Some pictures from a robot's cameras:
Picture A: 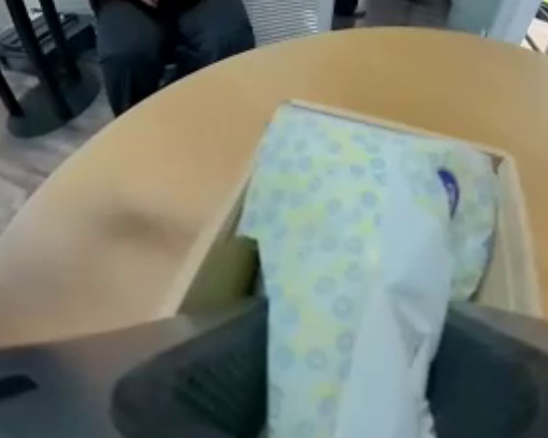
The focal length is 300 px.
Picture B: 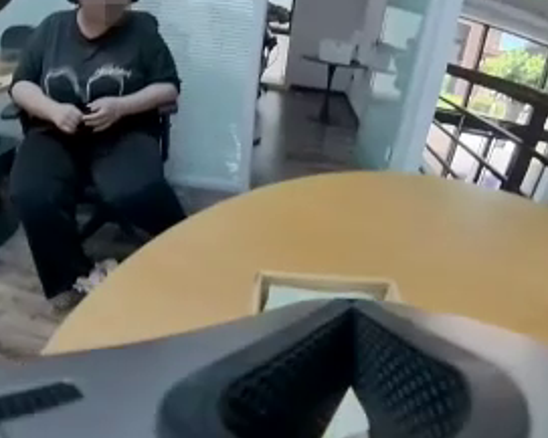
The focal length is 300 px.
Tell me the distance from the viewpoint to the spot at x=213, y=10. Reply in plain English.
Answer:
Estimated at 127.3 cm.
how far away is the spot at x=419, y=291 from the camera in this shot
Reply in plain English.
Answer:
Approximately 33.2 cm.
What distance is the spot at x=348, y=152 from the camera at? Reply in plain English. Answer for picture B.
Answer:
Depth: 252.1 cm.
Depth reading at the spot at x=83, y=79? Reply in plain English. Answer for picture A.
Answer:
The depth is 153.8 cm.
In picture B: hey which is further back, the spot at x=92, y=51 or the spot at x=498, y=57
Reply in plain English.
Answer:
Farther: the spot at x=498, y=57
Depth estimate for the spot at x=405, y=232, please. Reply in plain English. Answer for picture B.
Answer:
42.2 cm or so.
